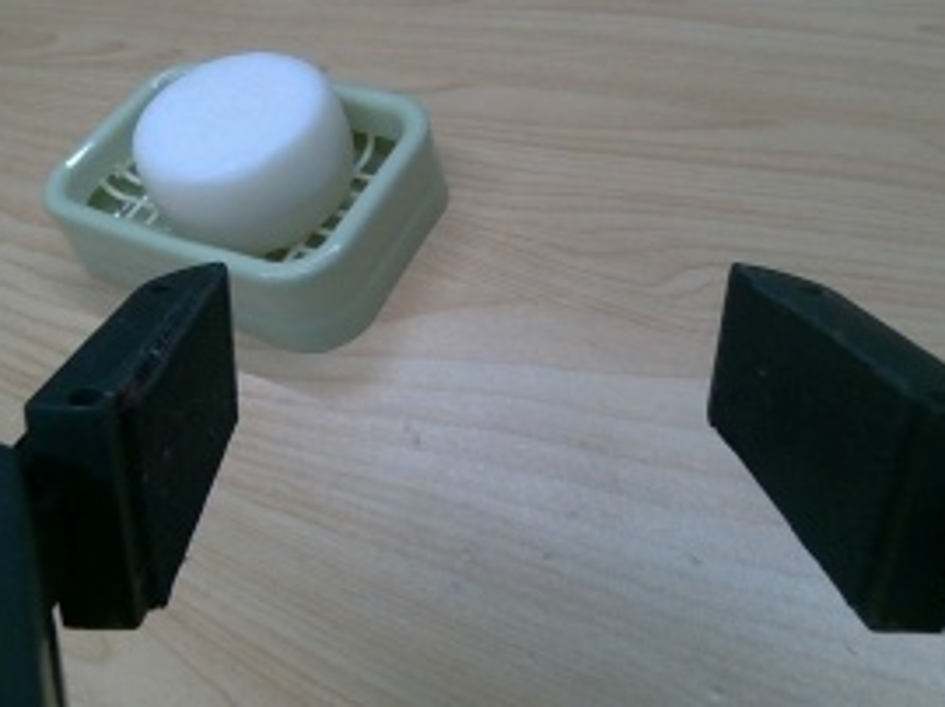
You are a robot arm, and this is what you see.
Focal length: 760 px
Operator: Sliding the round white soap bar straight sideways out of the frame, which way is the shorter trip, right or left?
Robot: Left.
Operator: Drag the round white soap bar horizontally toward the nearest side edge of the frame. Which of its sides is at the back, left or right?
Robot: Right.
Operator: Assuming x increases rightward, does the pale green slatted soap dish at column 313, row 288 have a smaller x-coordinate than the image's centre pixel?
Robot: Yes.
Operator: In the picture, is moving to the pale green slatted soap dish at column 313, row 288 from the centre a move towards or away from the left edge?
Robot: Towards.
